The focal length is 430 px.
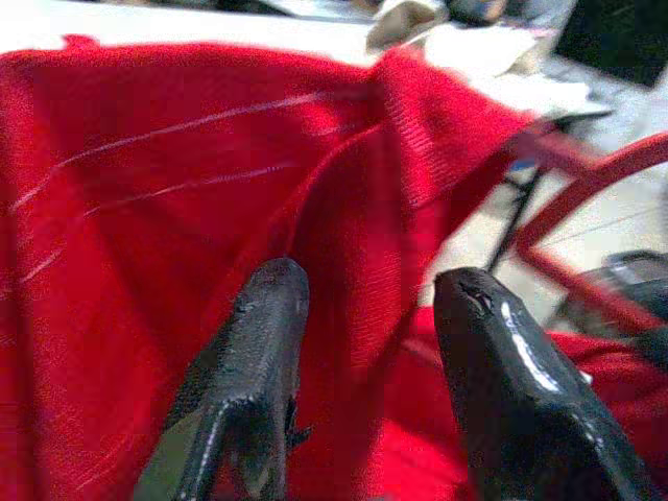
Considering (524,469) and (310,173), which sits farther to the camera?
(310,173)

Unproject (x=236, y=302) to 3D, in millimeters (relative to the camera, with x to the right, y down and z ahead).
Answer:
(-18, 9, 75)

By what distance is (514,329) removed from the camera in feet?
0.225

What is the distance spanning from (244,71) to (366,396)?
0.291 feet

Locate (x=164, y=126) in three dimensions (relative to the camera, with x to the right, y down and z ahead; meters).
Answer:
(-0.045, -0.033, 0.111)

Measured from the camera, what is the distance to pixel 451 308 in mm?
86

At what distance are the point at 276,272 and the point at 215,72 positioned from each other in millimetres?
54

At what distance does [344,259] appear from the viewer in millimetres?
102

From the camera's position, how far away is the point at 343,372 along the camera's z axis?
0.355 ft

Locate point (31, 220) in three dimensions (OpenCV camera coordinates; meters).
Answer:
(-0.080, -0.008, 0.111)

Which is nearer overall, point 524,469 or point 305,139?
point 524,469

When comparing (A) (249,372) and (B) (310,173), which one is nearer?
(A) (249,372)

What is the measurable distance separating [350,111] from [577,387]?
78 millimetres

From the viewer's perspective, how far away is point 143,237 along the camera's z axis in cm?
12.8

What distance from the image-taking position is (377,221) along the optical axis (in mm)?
100

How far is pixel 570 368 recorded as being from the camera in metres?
0.063

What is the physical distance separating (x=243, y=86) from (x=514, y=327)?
0.275 feet

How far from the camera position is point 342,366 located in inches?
4.25

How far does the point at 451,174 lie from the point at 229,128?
5.8 cm

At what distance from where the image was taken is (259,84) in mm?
105
